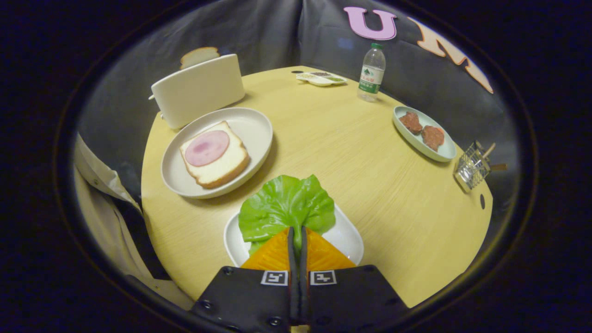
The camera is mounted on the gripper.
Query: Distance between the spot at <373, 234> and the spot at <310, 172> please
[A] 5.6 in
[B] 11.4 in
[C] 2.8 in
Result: [A]
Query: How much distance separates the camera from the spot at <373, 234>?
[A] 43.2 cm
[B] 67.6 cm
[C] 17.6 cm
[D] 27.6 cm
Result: [C]
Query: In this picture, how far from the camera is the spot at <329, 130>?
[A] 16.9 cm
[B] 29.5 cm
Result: [B]
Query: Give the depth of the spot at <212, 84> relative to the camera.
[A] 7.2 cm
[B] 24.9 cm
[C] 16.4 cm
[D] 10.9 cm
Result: [B]
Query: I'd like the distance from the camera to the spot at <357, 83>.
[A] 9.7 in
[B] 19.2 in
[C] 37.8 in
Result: [B]
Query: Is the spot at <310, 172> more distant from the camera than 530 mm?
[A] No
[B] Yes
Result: [A]
